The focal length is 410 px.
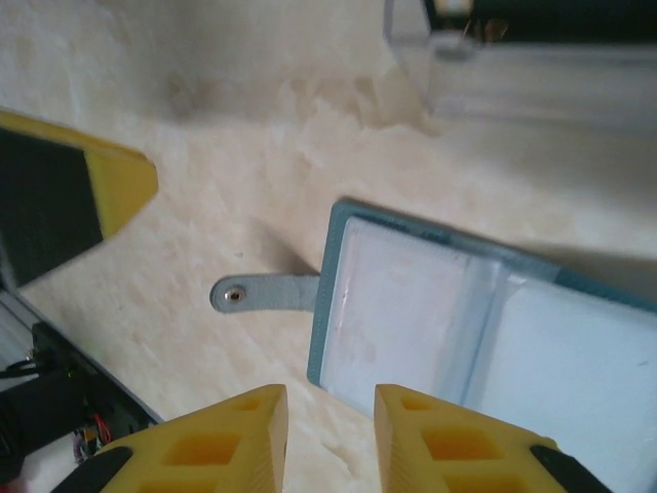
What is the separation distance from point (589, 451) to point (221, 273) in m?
0.205

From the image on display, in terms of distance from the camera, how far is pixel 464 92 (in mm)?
154

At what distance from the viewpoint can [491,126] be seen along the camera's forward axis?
0.151 meters

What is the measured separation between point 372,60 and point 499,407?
151 mm

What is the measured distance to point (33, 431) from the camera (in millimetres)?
347

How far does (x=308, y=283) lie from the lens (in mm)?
213

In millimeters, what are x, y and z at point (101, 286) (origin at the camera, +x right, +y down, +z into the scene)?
(-199, 31, 350)

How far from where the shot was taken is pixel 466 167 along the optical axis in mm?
159

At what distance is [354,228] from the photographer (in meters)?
0.185

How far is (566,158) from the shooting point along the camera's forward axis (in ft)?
0.459

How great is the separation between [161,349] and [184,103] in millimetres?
187

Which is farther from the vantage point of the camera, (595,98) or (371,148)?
(371,148)

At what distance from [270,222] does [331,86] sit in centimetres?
7.8

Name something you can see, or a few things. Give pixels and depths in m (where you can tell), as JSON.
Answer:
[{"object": "clear tray", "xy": [534, 72]}, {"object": "dark credit card", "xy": [544, 16], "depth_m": 0.131}, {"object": "card holder", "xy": [462, 319], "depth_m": 0.163}]

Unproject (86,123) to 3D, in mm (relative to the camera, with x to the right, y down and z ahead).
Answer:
(-187, -98, 310)

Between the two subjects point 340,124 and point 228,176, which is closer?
point 340,124

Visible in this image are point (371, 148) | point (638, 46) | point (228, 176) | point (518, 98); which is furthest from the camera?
point (228, 176)

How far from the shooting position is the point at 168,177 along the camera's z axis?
0.266 m
